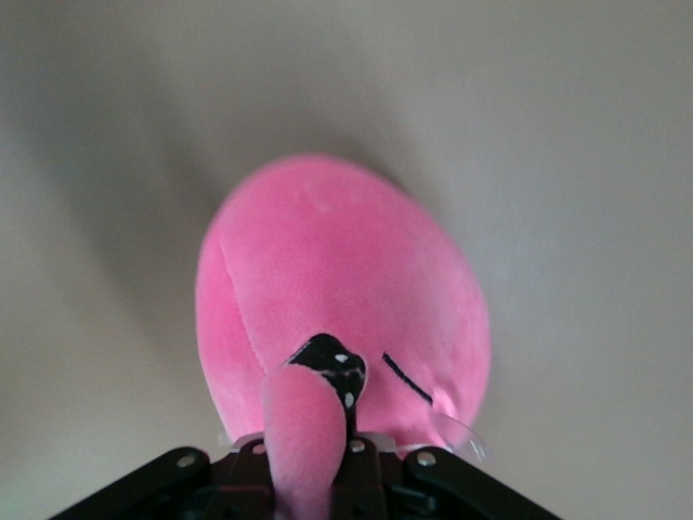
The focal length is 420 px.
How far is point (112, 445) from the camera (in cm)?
38.1
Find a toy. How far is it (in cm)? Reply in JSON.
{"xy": [323, 260], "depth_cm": 26.8}
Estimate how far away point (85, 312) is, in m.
0.362
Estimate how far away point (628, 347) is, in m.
0.292
